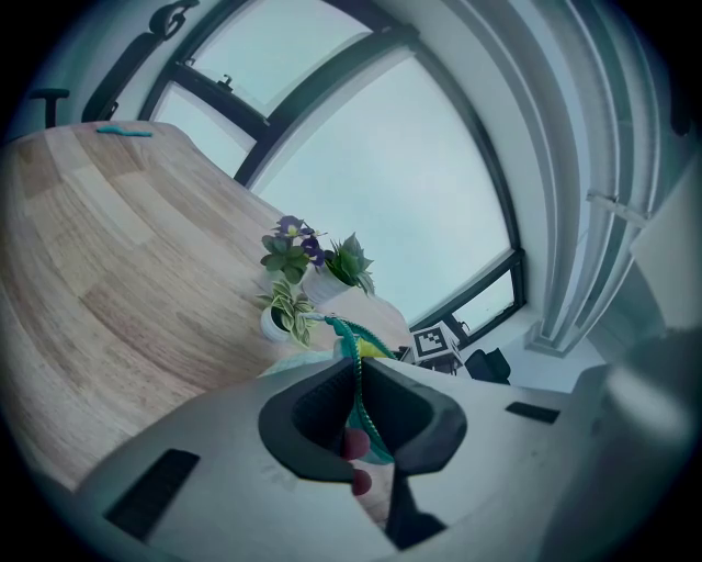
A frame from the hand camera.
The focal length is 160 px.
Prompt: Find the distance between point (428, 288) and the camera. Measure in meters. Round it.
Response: 1.28

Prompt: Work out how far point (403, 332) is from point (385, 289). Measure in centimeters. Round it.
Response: 56

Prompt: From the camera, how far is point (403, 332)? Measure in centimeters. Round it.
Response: 71

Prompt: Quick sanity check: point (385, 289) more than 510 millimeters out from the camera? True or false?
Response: True.

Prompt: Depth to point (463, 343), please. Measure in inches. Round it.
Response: 69

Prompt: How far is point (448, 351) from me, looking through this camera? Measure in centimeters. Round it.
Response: 23

